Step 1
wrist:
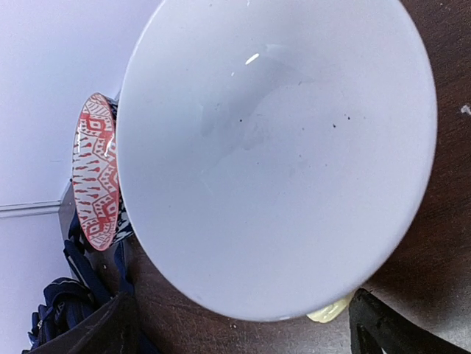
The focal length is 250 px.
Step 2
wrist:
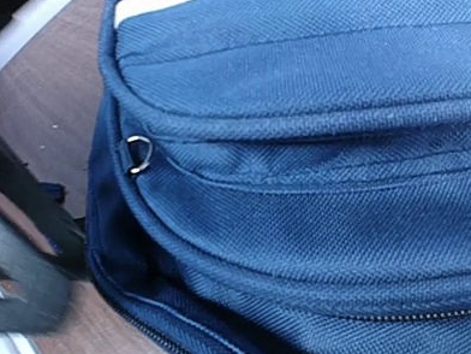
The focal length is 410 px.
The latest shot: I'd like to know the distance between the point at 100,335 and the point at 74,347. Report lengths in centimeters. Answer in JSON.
{"answer_cm": 2.1}
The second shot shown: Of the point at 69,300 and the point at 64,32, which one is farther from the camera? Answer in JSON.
{"answer": "point at 64,32"}
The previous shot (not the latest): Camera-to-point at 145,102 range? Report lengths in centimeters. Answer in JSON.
{"answer_cm": 10.4}
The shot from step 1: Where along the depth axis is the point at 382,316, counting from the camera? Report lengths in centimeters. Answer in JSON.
{"answer_cm": 6.6}
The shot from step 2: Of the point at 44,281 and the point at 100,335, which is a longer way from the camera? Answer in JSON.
{"answer": "point at 100,335"}
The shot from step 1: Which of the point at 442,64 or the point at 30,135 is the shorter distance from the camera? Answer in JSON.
{"answer": "point at 442,64"}
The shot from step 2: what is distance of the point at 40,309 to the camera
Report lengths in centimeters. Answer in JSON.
{"answer_cm": 8.8}
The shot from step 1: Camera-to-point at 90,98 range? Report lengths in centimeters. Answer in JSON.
{"answer_cm": 16.0}
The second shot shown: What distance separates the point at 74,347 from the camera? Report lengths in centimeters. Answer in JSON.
{"answer_cm": 22.6}
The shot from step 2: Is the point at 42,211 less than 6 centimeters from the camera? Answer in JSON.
{"answer": false}
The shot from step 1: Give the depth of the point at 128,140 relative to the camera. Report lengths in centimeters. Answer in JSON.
{"answer_cm": 10.5}
